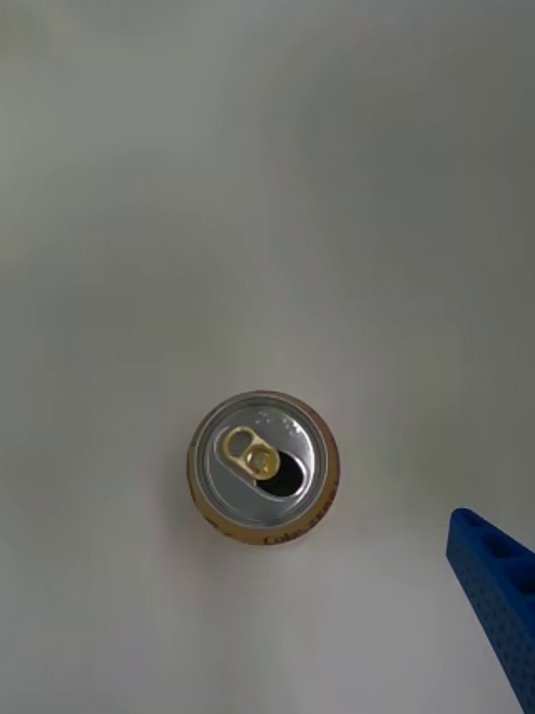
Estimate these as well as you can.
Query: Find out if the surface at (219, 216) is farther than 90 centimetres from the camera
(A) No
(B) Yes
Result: A
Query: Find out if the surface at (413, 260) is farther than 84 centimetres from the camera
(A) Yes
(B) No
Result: B
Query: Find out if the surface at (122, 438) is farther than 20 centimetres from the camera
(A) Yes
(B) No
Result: A
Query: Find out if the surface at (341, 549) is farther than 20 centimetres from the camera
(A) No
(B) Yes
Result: B
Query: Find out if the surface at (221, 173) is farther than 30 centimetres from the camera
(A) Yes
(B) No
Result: A
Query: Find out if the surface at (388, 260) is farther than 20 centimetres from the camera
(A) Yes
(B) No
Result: A
